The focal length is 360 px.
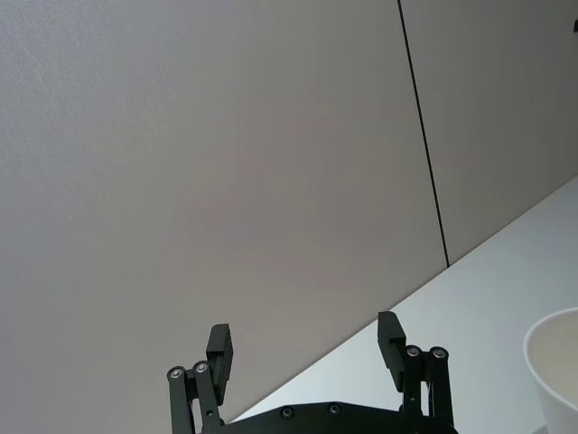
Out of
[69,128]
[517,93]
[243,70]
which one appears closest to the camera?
[69,128]

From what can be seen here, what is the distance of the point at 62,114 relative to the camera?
26.2 centimetres

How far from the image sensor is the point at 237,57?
32.4 cm

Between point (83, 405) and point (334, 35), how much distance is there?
41.3cm

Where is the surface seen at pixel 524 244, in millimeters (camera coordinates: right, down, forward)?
(346, 49, 522)

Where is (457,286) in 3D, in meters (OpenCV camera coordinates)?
(0.222, 0.099, 0.471)

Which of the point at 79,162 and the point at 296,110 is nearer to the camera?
the point at 79,162

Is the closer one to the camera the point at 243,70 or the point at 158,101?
the point at 158,101

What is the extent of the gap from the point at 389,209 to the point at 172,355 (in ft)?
0.932

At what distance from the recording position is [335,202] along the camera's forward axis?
38.9 centimetres

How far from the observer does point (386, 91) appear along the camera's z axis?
41.2 cm

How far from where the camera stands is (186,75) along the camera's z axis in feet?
0.996

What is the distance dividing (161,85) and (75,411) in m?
0.275

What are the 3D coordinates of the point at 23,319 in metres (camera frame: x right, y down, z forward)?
(-0.196, 0.079, 0.259)

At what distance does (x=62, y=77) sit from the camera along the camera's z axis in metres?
0.260

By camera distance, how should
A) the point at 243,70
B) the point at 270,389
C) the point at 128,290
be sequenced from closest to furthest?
the point at 128,290, the point at 243,70, the point at 270,389

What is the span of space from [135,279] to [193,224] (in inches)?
2.59

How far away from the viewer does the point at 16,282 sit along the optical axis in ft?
0.831

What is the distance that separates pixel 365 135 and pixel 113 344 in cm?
32.3

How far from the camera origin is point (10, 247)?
25.0cm

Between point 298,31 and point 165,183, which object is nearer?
point 165,183

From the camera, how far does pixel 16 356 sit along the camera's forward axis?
260 millimetres

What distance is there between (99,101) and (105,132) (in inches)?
0.93
